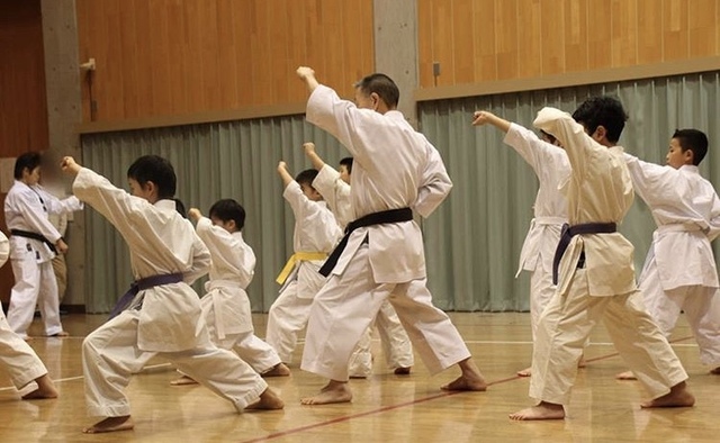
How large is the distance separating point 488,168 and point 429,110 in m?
0.88

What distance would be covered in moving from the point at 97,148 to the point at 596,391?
30.0 ft

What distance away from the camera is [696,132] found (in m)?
5.82

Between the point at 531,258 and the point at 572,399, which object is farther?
the point at 531,258

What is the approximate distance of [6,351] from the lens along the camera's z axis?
5414mm

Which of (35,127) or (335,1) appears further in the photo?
(35,127)

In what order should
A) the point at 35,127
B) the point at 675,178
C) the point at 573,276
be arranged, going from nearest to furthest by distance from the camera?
the point at 573,276, the point at 675,178, the point at 35,127

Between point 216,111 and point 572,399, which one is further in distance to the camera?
point 216,111

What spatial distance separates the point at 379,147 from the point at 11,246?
577 centimetres

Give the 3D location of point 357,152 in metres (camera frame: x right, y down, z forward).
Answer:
(-0.01, -0.32, 4.91)

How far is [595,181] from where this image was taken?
431cm

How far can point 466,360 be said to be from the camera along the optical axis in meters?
5.17

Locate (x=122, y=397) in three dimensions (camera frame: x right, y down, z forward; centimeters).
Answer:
(-100, 74, 446)

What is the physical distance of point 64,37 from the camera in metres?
13.0

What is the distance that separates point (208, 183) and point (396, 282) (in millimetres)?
7522

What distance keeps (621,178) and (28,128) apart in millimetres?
10652

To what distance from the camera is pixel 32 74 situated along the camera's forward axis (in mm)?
13570

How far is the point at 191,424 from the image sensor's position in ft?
15.0

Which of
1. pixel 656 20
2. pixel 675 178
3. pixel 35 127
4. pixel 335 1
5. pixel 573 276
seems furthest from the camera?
pixel 35 127

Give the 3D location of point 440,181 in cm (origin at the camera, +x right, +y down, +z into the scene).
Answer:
(40, -20, 530)

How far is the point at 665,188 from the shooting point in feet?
18.1

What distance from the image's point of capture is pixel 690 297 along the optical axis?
5668 mm

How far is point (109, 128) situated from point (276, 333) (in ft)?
21.5
